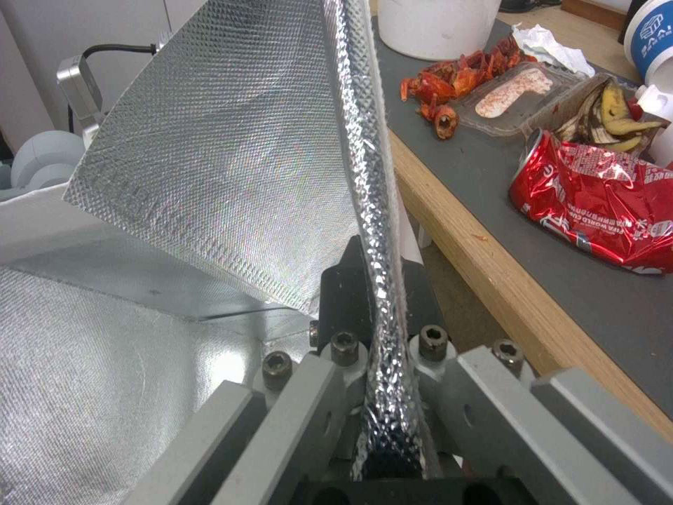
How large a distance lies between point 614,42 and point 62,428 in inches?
33.28

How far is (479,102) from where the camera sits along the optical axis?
42.8cm

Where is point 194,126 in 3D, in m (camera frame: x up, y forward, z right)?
(0.042, 0.148, -0.062)

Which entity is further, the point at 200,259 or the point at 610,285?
the point at 610,285

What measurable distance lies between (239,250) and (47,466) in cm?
15.9

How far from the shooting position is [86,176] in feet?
0.456

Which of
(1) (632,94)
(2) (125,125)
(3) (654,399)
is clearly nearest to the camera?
(2) (125,125)

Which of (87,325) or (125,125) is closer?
(125,125)

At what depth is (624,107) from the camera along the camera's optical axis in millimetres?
392

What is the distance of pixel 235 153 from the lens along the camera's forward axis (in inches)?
6.22

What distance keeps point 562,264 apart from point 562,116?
0.193 m

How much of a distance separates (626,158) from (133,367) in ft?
1.356

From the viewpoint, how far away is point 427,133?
0.391 metres

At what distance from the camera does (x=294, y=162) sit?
0.534 ft

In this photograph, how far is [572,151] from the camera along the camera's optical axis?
30.7 centimetres

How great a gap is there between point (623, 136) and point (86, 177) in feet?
1.509

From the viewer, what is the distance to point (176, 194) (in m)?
0.157

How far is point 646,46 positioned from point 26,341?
70.6cm

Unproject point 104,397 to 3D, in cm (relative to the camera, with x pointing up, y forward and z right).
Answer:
(-7.0, 22.3, -15.3)

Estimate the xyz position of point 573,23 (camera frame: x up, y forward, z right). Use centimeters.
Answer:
(34.2, 66.4, 46.5)

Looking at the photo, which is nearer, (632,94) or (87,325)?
(87,325)

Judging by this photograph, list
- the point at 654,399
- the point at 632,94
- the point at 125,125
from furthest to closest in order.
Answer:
the point at 632,94, the point at 654,399, the point at 125,125

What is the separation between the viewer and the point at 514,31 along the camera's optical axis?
0.562 metres
